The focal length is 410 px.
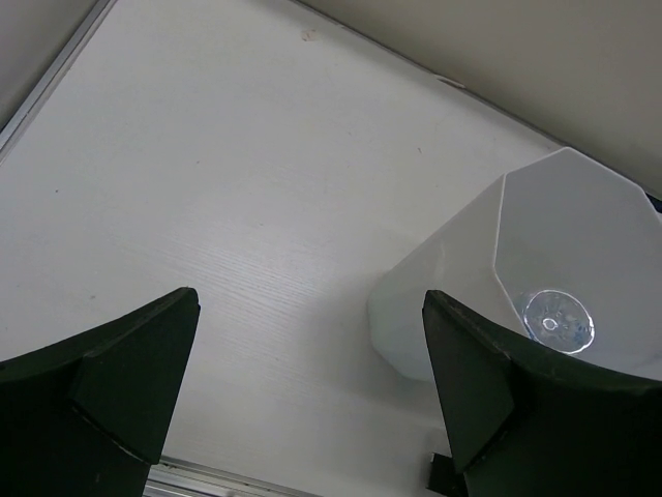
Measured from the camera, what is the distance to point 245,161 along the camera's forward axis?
0.564 metres

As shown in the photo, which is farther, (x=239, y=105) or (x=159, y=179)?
(x=239, y=105)

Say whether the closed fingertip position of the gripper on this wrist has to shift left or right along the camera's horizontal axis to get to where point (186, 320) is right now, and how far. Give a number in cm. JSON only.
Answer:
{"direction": "left", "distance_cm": 4.2}

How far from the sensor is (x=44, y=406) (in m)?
0.069

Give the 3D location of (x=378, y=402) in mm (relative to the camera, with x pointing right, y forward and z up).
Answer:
(71, 525, -194)

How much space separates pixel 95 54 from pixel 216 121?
0.585 feet

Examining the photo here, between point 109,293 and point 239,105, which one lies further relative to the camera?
point 239,105

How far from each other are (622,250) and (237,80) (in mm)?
532

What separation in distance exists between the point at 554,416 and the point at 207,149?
54.9 cm

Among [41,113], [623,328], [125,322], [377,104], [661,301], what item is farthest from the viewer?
[377,104]

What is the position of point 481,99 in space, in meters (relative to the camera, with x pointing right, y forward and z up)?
(0.298, 0.759, 0.287)

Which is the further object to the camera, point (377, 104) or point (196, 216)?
point (377, 104)

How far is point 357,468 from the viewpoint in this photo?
0.493 meters

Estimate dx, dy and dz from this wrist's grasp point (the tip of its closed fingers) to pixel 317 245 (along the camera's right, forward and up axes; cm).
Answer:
(-0.3, 41.2, 2.6)

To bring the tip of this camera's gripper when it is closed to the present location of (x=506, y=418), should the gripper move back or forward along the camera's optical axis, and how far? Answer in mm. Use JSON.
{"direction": "back", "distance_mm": 68}

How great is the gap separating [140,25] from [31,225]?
32.2 cm

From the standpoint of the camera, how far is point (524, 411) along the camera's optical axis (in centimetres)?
7.4

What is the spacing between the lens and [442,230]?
0.404m

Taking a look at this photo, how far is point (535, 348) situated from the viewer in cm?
9.0

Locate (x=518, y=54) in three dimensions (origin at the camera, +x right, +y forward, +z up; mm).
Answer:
(331, 680, 335)

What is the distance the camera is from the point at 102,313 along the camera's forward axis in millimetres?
452

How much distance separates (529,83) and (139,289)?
0.724 m

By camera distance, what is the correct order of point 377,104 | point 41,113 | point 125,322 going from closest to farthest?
point 125,322 → point 41,113 → point 377,104

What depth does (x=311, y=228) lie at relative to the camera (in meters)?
0.566

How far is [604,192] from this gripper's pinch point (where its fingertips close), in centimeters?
34.8

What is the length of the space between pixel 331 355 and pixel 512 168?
19.05 inches

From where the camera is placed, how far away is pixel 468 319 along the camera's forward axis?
11.1 centimetres
